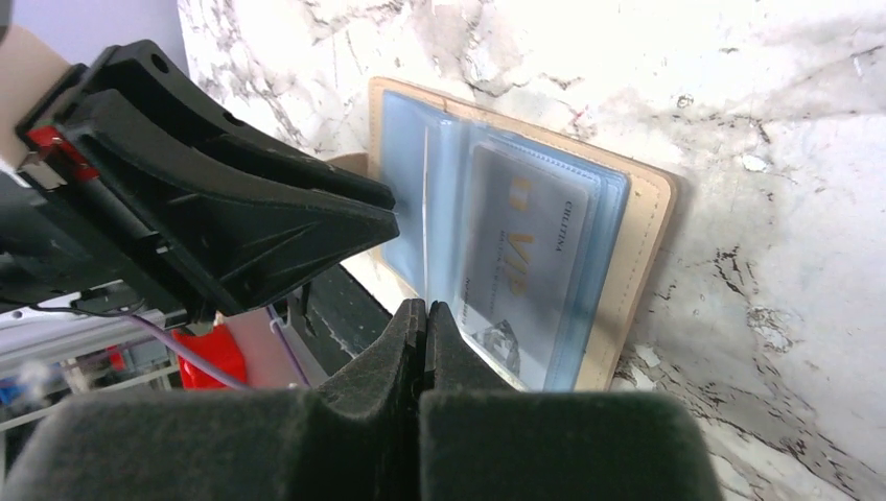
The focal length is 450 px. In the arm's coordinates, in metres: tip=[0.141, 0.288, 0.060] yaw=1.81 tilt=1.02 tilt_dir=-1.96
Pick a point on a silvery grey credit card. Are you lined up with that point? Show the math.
Silvery grey credit card: at (527, 206)
Where the gripper would land if it went straight down: (519, 279)
Error right in the image ≈ 0.002 m
Error up in the image ≈ 0.028 m
Image right, in the arm's axes = (cos(yaw), sin(yaw)) = (cos(1.81), sin(1.81)) = (-0.237, 0.972)
Image up, in the arm's axes = (-sin(yaw), cos(yaw)) = (-0.972, -0.237)
Move = error right × image right + error up × image up = 0.002 × (-0.237, 0.972) + 0.028 × (-0.972, -0.237) = (-0.028, -0.005) m
Target = tip + move = (0.141, 0.288) + (-0.028, -0.005) = (0.113, 0.283) m
Length of the move = √((-0.028)² + (-0.005)²) = 0.028 m
Lined up (within 0.02 m)? 0.028 ≥ 0.02, so no
